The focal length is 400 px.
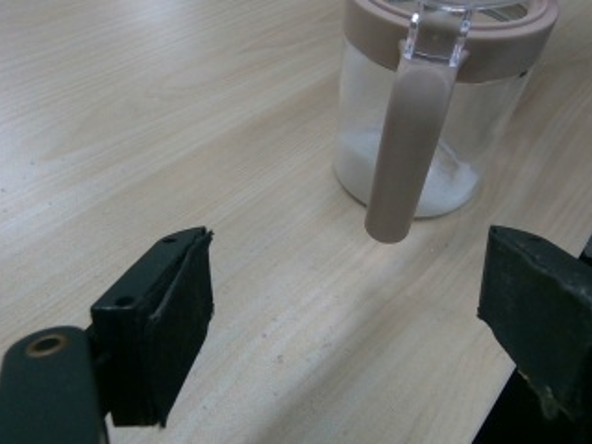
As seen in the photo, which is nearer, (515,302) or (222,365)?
(515,302)

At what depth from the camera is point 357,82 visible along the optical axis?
6.25 inches

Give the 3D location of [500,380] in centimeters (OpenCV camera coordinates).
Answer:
(7.6, 5.9, 14.4)

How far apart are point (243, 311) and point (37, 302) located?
0.08 m

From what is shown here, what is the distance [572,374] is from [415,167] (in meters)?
0.08

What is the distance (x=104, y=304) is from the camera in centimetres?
6.7

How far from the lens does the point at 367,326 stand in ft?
0.52

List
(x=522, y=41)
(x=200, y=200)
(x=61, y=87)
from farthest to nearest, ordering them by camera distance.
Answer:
(x=61, y=87)
(x=200, y=200)
(x=522, y=41)

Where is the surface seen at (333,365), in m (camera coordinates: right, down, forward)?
(0.014, 0.053, 0.149)

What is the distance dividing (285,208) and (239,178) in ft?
0.11

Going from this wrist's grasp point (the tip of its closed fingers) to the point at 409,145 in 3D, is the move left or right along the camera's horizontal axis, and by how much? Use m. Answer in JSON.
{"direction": "right", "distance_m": 0.021}

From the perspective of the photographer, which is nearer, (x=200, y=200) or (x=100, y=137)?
(x=200, y=200)

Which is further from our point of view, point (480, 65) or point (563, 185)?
point (563, 185)

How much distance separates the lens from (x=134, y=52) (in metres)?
0.30

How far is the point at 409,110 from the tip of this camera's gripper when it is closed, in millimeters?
47

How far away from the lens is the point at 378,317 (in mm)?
161

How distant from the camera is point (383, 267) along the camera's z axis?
0.581ft

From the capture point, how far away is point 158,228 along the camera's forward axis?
0.627 feet

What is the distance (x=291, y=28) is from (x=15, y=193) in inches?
9.29

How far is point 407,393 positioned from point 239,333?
0.07 m

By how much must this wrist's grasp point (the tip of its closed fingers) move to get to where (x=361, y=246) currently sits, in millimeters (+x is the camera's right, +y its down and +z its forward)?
(15, 4, 72)

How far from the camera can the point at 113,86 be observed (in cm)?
27.1

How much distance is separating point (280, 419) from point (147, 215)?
0.372 feet

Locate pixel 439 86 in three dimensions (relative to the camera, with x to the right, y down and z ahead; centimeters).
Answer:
(4.2, -4.0, 11.6)

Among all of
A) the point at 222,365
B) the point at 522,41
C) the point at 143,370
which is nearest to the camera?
the point at 143,370

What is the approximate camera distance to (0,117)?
24.7 centimetres

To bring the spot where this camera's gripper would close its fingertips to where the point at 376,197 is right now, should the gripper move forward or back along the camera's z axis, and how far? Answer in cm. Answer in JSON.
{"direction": "forward", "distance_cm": 3.3}
